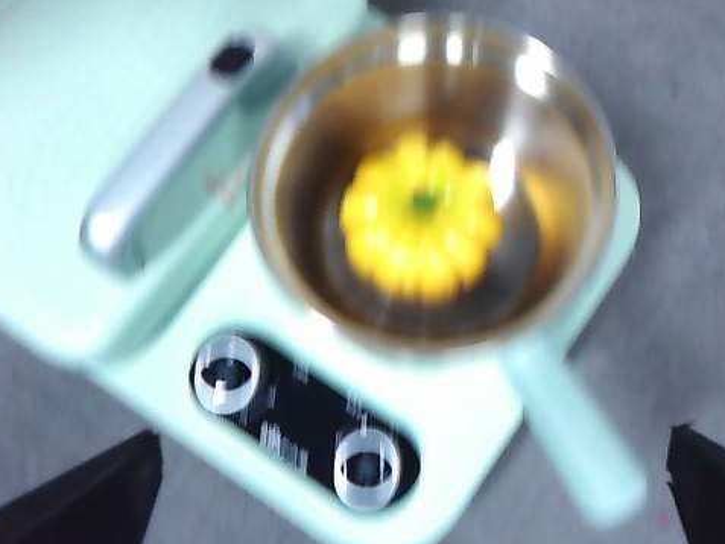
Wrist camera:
[request] Which is nearest the camera out of the yellow pumpkin seen at (420, 218) and point (560, 535)?
[reply] The yellow pumpkin seen at (420, 218).
[request] Which is nearest the camera out of point (482, 374) and point (37, 432)?
[reply] Point (482, 374).
[request] Which is nearest the camera out of point (661, 480) and point (423, 265)?
[reply] Point (423, 265).
[request] Along the viewing direction, how far away is the steamer seen at (322, 251), in centimetres? A rough figure will do.
[reply] ~31 cm.
[request] Depth to point (392, 167), please. In centimetres, please. A rough figure will do.
[reply] ~32 cm.
[request] At what distance from the camera does point (55, 333) appear, in centimetres? A rough figure will do.
[reply] ~35 cm.
